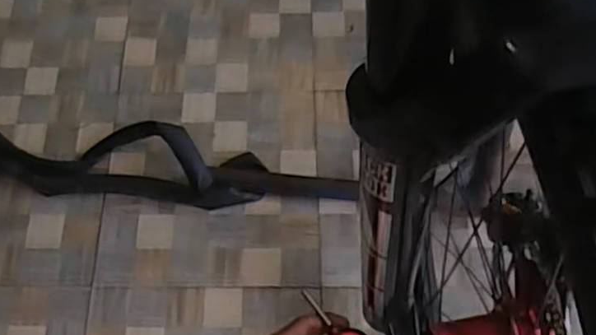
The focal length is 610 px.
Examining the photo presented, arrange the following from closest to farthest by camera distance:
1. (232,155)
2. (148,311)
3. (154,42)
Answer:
(148,311) < (232,155) < (154,42)

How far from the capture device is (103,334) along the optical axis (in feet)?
3.317

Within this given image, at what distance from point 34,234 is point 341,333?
2.425ft

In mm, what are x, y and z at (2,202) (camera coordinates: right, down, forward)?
(-559, 67, 1113)

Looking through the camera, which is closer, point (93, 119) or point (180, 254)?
point (180, 254)

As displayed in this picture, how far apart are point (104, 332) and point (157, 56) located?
1.875ft

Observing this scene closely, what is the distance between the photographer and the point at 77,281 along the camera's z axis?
1047 millimetres

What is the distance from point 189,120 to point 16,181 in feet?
1.155

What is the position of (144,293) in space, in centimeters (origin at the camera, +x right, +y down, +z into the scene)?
(-26.7, 21.9, 104.0)

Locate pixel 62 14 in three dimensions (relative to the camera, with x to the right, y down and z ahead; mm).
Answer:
(-519, -337, 1301)

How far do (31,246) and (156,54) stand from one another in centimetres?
46.3

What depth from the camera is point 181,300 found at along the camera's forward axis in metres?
1.039

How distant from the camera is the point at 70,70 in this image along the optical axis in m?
1.246

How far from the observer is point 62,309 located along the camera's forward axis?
103.1cm

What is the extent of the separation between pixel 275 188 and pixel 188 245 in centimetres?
19.3

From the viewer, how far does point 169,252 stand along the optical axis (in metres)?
1.079

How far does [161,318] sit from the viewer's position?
1028mm

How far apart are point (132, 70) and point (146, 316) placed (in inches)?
20.26

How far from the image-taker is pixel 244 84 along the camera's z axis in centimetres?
122.8

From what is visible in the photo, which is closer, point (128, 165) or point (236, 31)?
point (128, 165)

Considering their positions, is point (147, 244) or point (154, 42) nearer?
point (147, 244)

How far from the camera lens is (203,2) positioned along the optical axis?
132.3 cm

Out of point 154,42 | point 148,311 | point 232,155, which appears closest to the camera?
point 148,311
